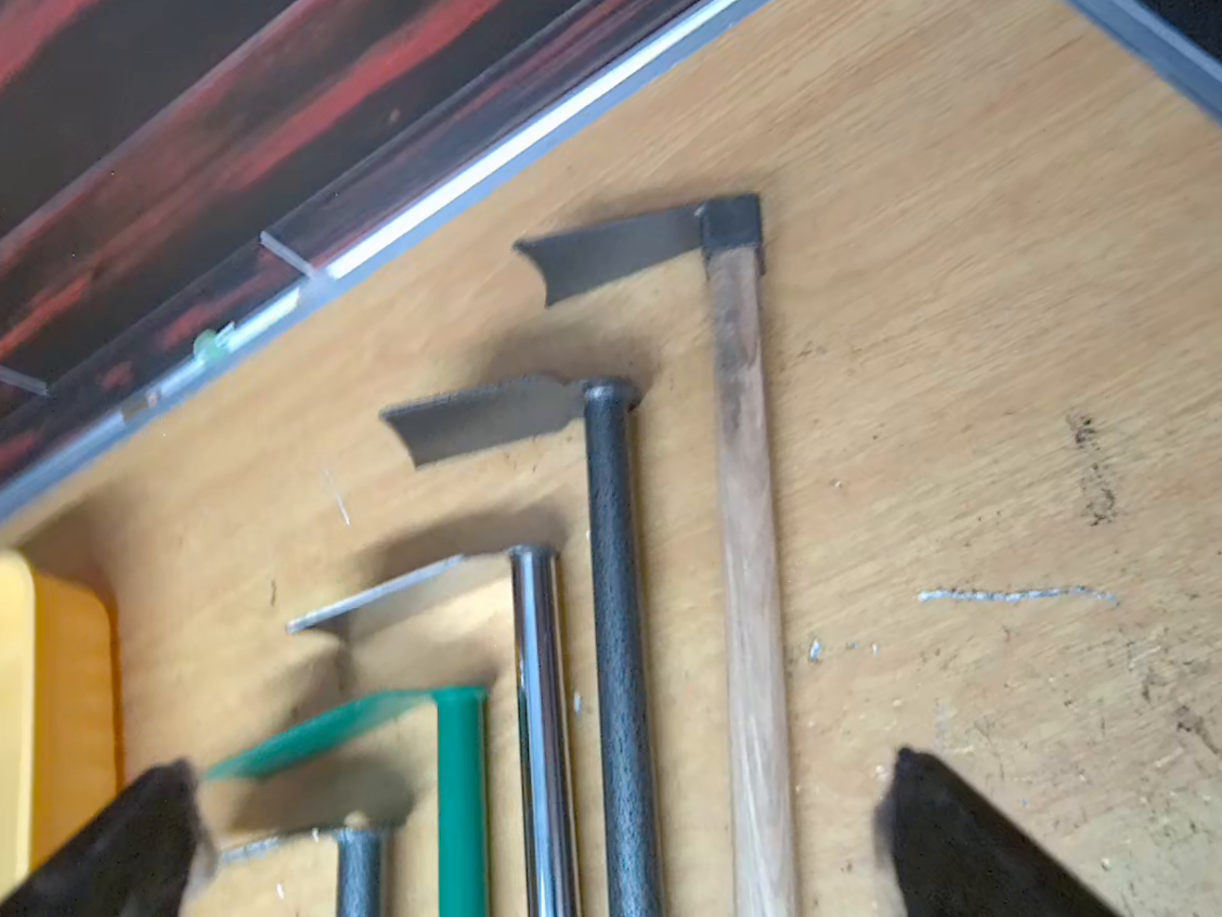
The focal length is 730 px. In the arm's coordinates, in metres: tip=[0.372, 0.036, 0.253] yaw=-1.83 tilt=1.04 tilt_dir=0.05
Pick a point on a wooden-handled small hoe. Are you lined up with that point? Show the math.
Wooden-handled small hoe: at (745, 530)
Where the gripper would land if it went straight down: (807, 811)
Error right in the picture ≈ -0.005 m
Error up in the picture ≈ 0.100 m
Picture right, in the arm's axes = (cos(yaw), sin(yaw)) = (cos(-1.83), sin(-1.83)) = (-0.256, -0.967)
Picture up, in the arm's axes = (-sin(yaw), cos(yaw)) = (0.967, -0.256)
Move = error right × picture right + error up × picture up = -0.005 × (-0.256, -0.967) + 0.100 × (0.967, -0.256) = (0.098, -0.021) m
Goal = tip + move = (0.372, 0.036) + (0.098, -0.021) = (0.470, 0.015) m
Distance to move = √(0.098² + (-0.021)²) = 0.100 m
Lined up (within 0.02 m)? 0.100 ≥ 0.02, so no
